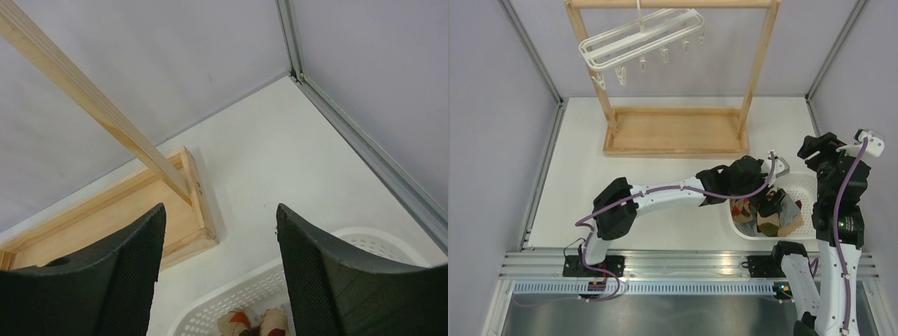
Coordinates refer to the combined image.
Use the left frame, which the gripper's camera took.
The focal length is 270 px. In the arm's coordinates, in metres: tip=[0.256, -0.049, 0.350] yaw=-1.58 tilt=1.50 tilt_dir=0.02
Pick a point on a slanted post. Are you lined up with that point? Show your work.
Slanted post: pixel (91, 97)
Where the gripper would land if it went straight down: (310, 306)
Error right in the image ≈ -0.188 m
Error up in the image ≈ 0.207 m
Image right, in the arm's axes = (cos(yaw), sin(yaw)) = (cos(-1.58), sin(-1.58)) = (-0.009, -1.000)
Image up, in the arm's axes = (-sin(yaw), cos(yaw)) = (1.000, -0.009)
Move = error right * image right + error up * image up = -0.188 * (-0.009, -1.000) + 0.207 * (1.000, -0.009) = (0.209, 0.186) m
Goal = tip + move = (0.256, -0.049) + (0.209, 0.186) = (0.465, 0.137) m
Distance to move = sqrt(0.209^2 + 0.186^2) = 0.280 m
Lined up (within 0.02 m)? 0.280 >= 0.02, so no
